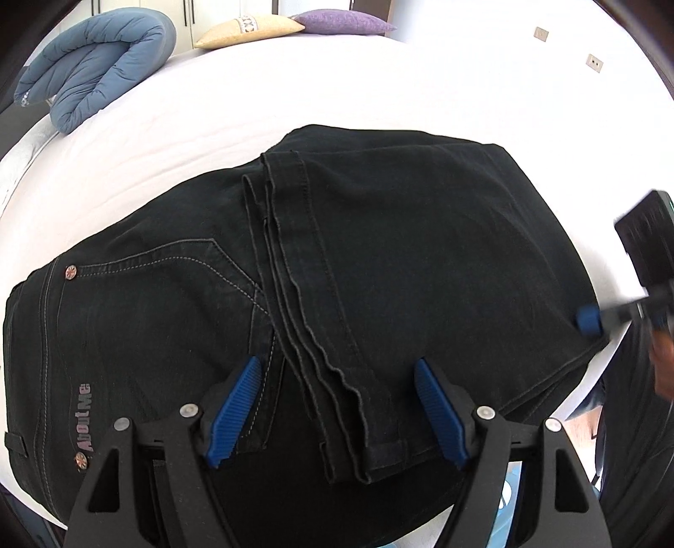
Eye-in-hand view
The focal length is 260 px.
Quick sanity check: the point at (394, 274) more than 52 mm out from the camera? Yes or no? yes
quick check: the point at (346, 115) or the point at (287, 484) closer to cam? point at (287, 484)
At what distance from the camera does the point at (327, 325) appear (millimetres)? 111
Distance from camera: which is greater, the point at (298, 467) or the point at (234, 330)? point at (234, 330)
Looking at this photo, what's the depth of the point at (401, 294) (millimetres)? 119
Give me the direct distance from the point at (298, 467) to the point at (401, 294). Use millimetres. 96
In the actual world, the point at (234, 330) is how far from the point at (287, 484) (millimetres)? 81
